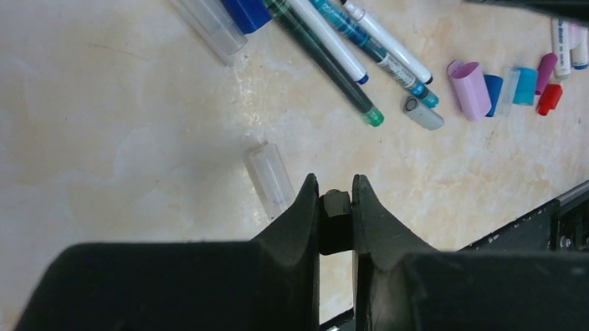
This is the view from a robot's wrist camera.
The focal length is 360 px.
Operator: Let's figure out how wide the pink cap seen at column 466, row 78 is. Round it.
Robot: 1 inch
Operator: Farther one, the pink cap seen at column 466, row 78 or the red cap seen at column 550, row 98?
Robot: the red cap
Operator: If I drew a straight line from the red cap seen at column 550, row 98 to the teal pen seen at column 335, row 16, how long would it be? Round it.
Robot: 10 inches
